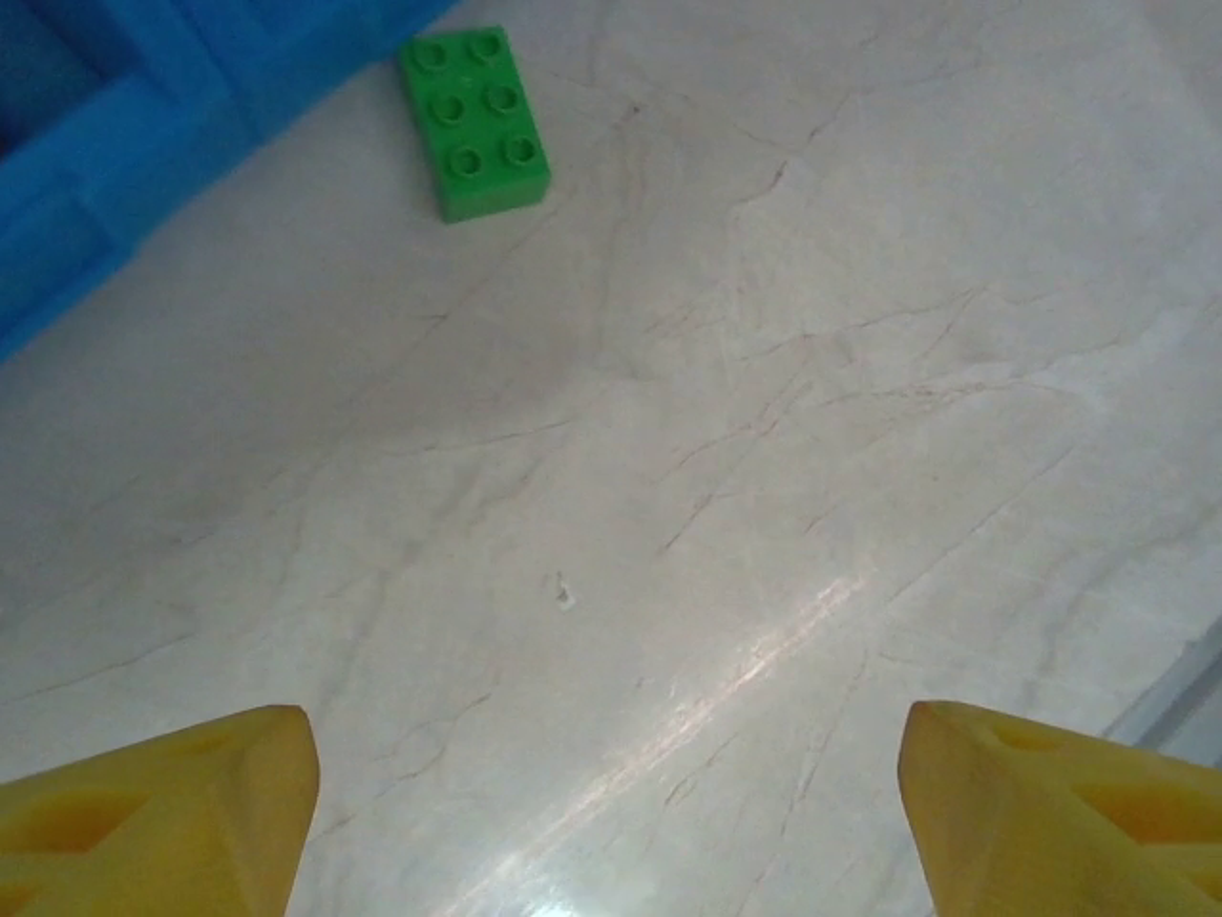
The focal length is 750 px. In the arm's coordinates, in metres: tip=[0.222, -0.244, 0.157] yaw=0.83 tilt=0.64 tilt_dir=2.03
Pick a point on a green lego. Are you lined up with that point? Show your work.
Green lego: pixel (464, 90)
Going straight down, the gripper lands at: (484, 639)
Offset right in the image ~ -0.011 m
Offset up in the image ~ 0.157 m
Image right, in the arm's axes = (cos(yaw), sin(yaw)) = (cos(0.83), sin(0.83)) = (0.675, 0.738)
Image up, in the arm's axes = (-sin(yaw), cos(yaw)) = (-0.738, 0.675)
Move = offset right * image right + offset up * image up = -0.011 * (0.675, 0.738) + 0.157 * (-0.738, 0.675) = (-0.123, 0.098) m
New position = tip + move = (0.222, -0.244) + (-0.123, 0.098) = (0.099, -0.146) m
Distance to move = sqrt((-0.123)**2 + 0.098**2) = 0.157 m
Lined up (within 0.02 m)? 0.157 >= 0.02, so no
